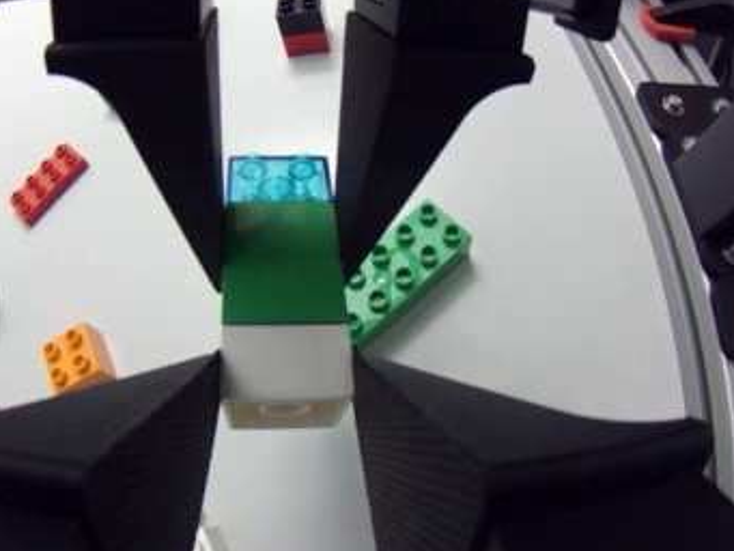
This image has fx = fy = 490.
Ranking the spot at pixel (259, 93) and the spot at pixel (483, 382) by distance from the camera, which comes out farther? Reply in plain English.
My answer is the spot at pixel (259, 93).
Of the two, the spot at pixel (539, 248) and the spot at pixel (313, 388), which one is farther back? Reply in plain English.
The spot at pixel (539, 248) is deeper.
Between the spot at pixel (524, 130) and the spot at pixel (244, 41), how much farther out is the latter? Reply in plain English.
Something like 6.0 cm.
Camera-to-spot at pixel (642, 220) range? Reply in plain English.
That's 24.6 cm.
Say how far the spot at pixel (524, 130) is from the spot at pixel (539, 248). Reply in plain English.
Roughly 8.0 cm.
